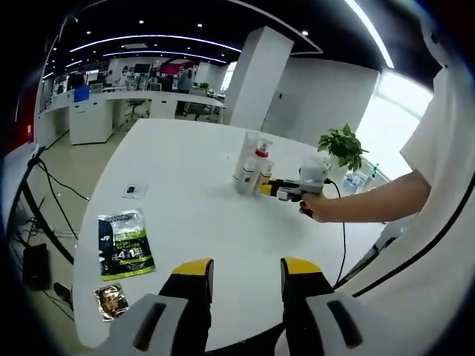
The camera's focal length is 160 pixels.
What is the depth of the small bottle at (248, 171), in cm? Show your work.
True size ≈ 11.5 cm
Edge pixels: (241, 194), (253, 158)
Apparent size = √((253 - 241)² + (194 - 158)²) = 38 px
Distance = focal length × true size / apparent size = 160 × 11.5 / 38 = 48.4 cm
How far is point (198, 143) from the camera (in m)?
0.69
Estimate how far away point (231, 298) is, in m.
0.22
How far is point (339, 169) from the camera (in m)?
1.00
